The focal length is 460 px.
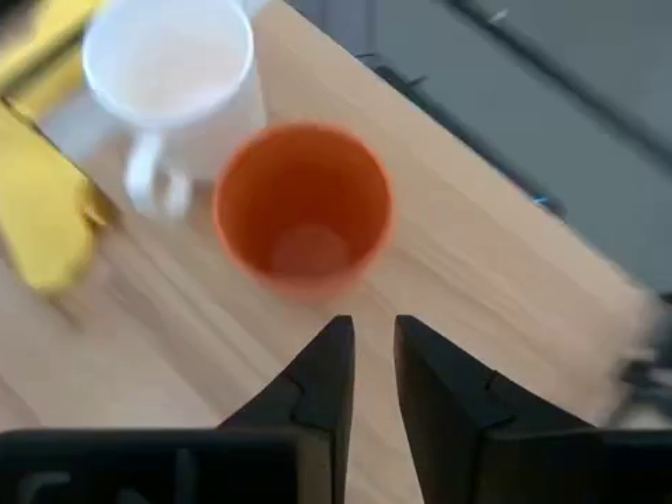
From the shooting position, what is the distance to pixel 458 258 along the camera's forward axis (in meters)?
0.30

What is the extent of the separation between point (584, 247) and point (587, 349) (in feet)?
0.22

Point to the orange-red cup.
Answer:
[303,210]

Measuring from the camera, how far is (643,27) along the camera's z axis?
5.020 ft

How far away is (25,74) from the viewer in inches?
17.14

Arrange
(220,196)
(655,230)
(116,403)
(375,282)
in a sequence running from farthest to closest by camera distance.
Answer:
(655,230) > (116,403) > (375,282) > (220,196)

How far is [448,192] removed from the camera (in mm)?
308

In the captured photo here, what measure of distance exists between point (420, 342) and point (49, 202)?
0.45 metres

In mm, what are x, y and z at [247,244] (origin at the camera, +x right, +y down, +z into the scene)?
(-48, -4, 248)

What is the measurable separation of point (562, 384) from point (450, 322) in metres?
0.08

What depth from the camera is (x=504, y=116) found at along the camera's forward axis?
139.4 cm

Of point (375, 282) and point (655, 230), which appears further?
point (655, 230)

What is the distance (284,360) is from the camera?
42.0 centimetres

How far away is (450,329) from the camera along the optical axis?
11.22 inches

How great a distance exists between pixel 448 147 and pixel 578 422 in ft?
0.90

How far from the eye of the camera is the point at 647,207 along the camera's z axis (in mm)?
1347

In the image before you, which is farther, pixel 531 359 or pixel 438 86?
pixel 438 86

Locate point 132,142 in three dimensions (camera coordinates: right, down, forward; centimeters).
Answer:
(-14.2, -7.6, 31.6)
